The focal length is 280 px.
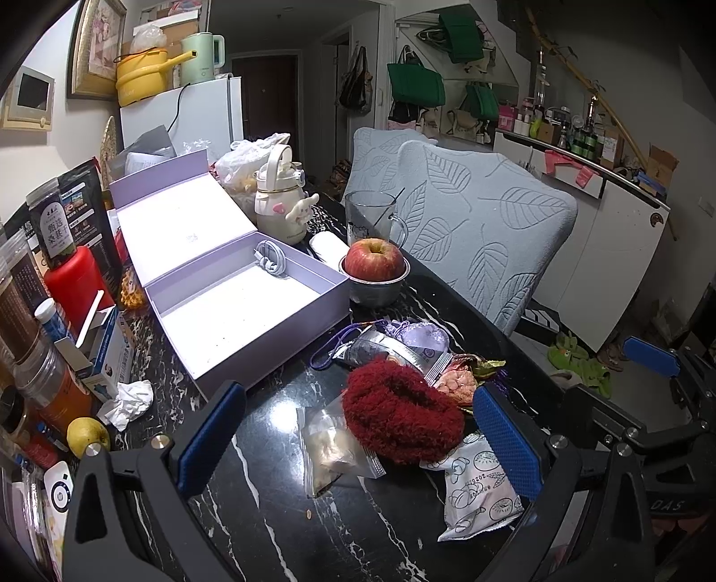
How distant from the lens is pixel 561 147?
1046 millimetres

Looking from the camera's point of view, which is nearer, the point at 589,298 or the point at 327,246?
the point at 327,246

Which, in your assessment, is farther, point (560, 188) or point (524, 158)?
point (524, 158)

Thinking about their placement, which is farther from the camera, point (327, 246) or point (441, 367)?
point (327, 246)

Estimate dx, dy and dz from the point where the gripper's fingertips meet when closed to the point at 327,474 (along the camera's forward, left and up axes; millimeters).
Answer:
(73, 25, -114)

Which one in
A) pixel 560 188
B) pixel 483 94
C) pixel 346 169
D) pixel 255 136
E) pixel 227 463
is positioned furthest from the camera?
pixel 255 136

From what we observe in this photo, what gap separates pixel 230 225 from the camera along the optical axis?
43.6cm

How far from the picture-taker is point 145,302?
347mm

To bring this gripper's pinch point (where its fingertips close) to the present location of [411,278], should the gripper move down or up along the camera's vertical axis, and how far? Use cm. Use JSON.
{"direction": "up", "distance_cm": 7.6}

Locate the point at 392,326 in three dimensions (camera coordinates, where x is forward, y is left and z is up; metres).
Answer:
(0.327, -0.042, -0.028)

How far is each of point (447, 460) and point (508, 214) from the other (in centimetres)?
45.6

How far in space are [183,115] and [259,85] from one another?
118.53 inches

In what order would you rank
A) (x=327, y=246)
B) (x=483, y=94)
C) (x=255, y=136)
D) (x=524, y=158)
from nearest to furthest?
(x=327, y=246) → (x=524, y=158) → (x=483, y=94) → (x=255, y=136)

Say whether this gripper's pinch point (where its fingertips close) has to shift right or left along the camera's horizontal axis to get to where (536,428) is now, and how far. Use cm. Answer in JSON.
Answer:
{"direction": "right", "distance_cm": 6.1}

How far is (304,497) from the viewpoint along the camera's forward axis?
0.635 feet

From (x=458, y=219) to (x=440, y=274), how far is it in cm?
12.6

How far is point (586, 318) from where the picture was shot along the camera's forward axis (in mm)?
1191

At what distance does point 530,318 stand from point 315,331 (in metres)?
1.364

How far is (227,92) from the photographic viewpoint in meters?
0.744

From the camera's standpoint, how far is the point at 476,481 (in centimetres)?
17.1

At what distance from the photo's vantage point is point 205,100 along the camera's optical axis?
717 millimetres

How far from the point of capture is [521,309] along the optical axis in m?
0.445

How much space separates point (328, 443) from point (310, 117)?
3.898 meters

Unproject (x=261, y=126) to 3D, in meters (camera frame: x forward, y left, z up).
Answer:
(3.047, 1.314, 2.426)

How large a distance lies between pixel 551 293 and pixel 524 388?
4.812 ft

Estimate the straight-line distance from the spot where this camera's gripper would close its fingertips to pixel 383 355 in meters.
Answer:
0.140

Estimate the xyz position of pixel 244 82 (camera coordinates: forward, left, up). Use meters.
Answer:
(2.534, 1.488, 2.928)
